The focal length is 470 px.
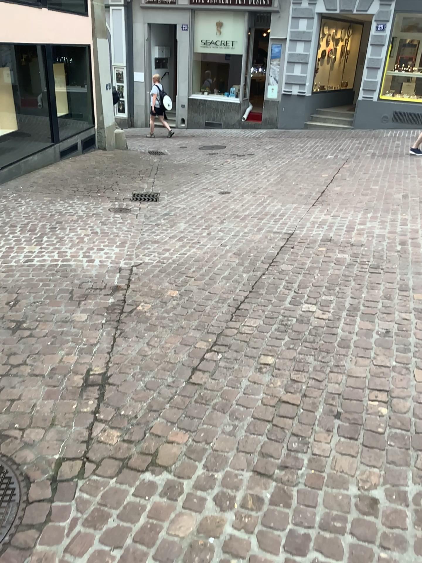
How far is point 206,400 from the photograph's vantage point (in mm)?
2393

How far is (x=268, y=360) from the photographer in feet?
8.84

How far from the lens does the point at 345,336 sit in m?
2.90

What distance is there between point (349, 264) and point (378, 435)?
2.14 meters

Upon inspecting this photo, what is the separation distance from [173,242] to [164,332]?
182 centimetres

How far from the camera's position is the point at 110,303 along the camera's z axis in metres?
3.50

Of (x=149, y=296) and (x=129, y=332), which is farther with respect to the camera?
(x=149, y=296)

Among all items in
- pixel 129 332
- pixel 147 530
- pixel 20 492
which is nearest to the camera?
pixel 147 530

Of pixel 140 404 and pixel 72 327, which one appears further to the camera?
pixel 72 327

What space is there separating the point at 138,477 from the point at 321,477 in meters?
0.75

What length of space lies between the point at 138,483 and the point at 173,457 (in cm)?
19

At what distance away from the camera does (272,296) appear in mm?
3502

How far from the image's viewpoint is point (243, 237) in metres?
4.78

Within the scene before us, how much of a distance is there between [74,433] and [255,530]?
38.2 inches

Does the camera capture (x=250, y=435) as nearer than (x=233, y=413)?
Yes

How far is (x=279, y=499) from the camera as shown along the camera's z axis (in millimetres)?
1791

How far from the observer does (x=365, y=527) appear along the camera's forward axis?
1.68m

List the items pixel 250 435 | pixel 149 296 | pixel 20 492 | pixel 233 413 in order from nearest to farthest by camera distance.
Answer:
pixel 20 492
pixel 250 435
pixel 233 413
pixel 149 296

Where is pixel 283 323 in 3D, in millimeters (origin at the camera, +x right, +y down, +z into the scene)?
(488, 319, 3111)

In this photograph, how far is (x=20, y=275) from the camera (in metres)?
3.94

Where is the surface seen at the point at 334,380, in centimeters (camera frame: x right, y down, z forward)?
(66, 56, 248)

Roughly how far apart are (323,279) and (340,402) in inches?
62.3

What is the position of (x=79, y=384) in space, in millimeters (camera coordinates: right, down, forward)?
(-715, 597, 2551)
